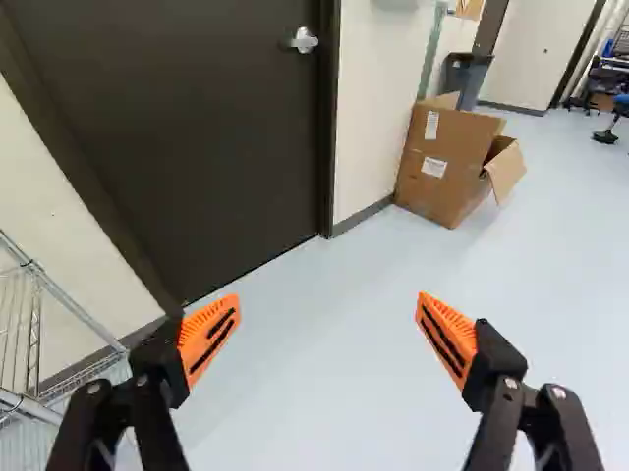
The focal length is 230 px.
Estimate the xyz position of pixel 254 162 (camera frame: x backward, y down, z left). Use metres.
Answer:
(-0.959, -0.334, 0.284)

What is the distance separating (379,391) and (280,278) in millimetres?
647

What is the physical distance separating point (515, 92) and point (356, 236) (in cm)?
479.4

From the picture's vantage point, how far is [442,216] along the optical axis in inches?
60.42

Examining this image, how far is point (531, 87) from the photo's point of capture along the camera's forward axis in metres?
3.833

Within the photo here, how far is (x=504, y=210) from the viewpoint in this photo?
66.43 inches

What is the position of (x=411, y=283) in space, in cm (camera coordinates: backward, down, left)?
(-116.7, 19.7, -43.9)

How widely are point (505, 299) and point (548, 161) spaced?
2.308m

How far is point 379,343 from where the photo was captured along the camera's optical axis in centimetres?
92.2

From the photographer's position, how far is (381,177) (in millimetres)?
1541

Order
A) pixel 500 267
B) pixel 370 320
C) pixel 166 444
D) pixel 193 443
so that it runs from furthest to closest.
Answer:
pixel 500 267 → pixel 370 320 → pixel 193 443 → pixel 166 444

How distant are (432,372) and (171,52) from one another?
4.305 feet

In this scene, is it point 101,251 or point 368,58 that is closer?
point 101,251

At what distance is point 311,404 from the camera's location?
76.2cm

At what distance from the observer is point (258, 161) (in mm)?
973

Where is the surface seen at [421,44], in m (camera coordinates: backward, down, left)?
(-1.215, -1.049, -0.514)

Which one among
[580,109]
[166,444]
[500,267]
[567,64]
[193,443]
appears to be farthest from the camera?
[580,109]

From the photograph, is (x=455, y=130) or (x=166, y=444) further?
(x=455, y=130)

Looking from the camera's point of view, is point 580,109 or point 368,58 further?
point 580,109

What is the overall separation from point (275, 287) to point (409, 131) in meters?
1.262

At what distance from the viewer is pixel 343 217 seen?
57.19 inches

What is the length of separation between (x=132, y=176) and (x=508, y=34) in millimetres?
5601

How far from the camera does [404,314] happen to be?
102.7 cm
